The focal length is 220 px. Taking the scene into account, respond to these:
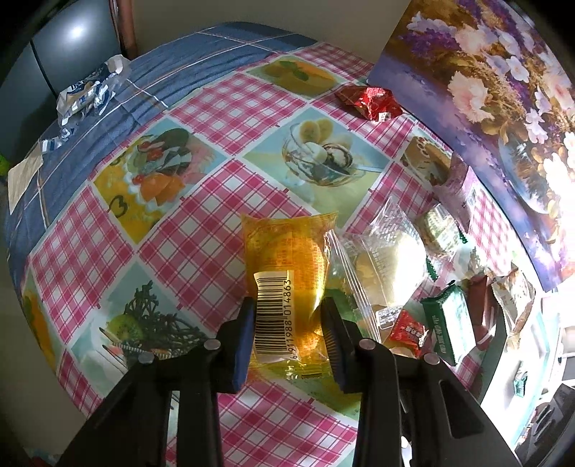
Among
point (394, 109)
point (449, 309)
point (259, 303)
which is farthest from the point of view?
point (394, 109)

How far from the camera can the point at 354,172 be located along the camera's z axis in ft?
0.67

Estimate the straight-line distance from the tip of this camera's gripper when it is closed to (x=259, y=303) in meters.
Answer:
0.03

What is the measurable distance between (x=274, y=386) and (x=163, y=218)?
0.528 ft

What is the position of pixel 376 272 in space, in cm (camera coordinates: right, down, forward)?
(5.7, 1.6, 13.2)

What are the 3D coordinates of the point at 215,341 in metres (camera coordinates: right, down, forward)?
(-0.028, 0.037, 0.077)

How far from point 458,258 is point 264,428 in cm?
25.4

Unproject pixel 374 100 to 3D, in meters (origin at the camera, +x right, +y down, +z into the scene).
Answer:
(0.106, -0.177, 0.209)

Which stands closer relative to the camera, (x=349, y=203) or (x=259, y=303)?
(x=259, y=303)

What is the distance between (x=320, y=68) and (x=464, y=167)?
0.27 meters

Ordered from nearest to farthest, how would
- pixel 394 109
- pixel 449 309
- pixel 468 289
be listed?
pixel 449 309 → pixel 468 289 → pixel 394 109

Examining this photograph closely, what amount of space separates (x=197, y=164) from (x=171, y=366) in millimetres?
176

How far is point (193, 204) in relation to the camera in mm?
173

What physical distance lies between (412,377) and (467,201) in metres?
0.22

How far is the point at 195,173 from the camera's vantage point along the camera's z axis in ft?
0.60

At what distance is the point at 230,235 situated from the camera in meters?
0.17

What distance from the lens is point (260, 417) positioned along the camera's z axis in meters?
0.13

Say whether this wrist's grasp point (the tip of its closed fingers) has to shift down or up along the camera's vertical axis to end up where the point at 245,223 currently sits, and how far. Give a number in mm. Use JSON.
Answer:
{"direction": "up", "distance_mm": 49}

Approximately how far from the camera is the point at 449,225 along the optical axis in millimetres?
180

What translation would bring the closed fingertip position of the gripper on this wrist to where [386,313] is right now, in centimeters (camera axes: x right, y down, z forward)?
(7.2, 1.3, 1.1)

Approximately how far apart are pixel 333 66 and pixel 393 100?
0.521 ft

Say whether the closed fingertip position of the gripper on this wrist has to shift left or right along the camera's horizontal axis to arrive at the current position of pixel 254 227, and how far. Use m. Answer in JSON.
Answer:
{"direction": "left", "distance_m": 0.019}

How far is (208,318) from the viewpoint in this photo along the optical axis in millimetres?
148

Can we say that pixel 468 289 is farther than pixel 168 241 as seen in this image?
Yes

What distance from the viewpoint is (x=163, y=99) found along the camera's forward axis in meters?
0.21

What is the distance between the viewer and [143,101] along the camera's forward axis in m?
0.21

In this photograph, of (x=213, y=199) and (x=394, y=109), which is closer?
(x=213, y=199)
